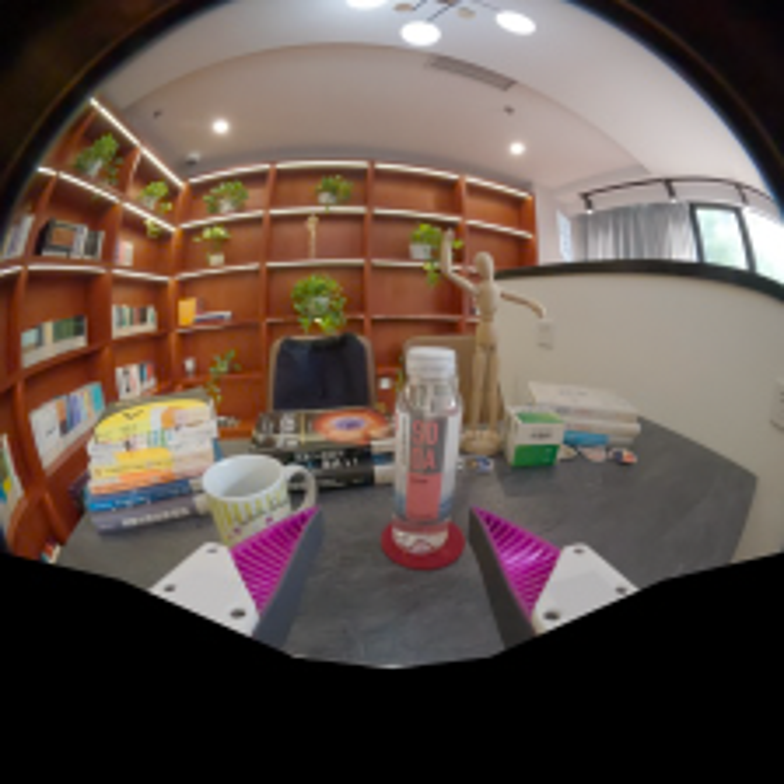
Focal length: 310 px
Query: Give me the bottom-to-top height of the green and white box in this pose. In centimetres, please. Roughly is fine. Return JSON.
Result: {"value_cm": 8}
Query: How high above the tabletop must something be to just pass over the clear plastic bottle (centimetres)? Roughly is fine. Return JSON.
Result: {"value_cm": 19}
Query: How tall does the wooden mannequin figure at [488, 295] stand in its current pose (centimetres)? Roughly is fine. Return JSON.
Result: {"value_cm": 32}
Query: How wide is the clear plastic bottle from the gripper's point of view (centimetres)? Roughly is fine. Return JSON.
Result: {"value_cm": 5}
